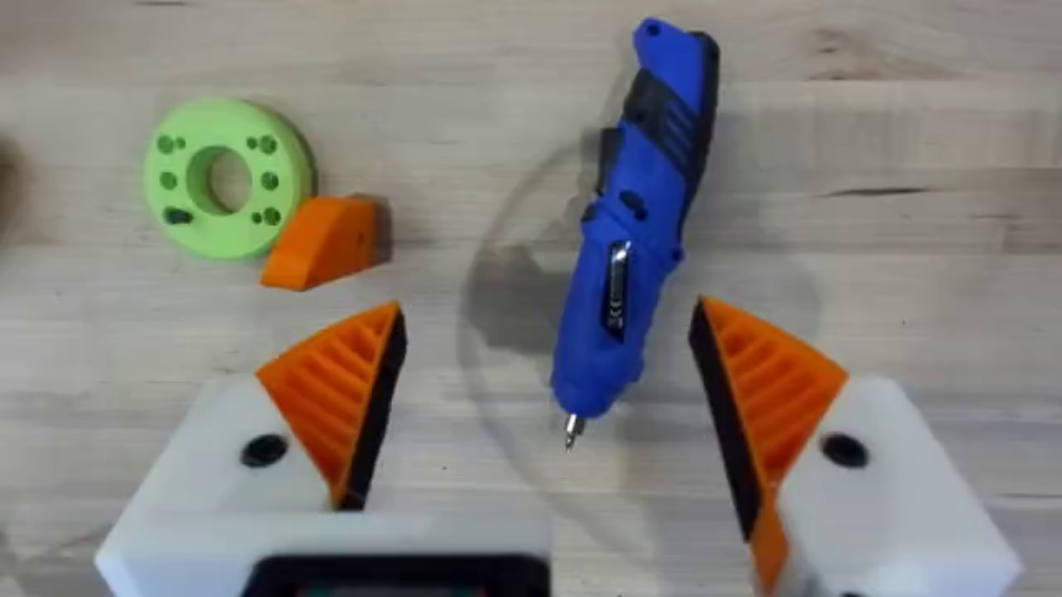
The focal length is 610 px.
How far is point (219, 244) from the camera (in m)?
0.34
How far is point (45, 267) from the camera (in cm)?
36.7
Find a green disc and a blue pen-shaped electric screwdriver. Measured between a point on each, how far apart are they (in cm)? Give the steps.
Green disc: pixel (216, 125), depth ~ 32.6 cm
Blue pen-shaped electric screwdriver: pixel (654, 146), depth ~ 29.6 cm
Difference in the image plane ~ 23.1 cm
Depth difference = 32.6 - 29.6 = 3.0 cm
Straight-line distance = sqrt(difference in the image plane**2 + depth difference**2) = sqrt(23.1**2 + 3.0**2) = 23.3 cm
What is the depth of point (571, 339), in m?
0.31
